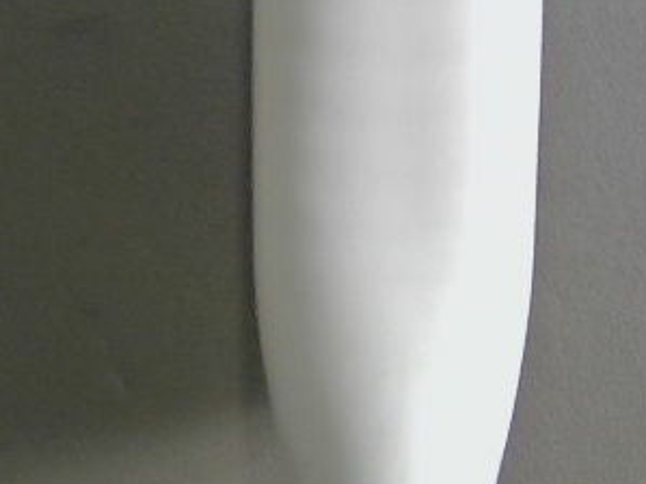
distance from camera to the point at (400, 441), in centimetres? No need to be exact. About 12 cm from the camera.
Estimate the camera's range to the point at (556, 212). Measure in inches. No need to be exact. The point at (556, 212) sits about 8 in away.
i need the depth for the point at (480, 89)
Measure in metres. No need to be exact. It's 0.12 m away.
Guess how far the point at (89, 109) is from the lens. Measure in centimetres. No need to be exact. I'd estimate 20 cm.
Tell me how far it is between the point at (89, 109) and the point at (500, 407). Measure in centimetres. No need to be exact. ~11 cm
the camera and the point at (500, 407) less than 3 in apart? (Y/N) N
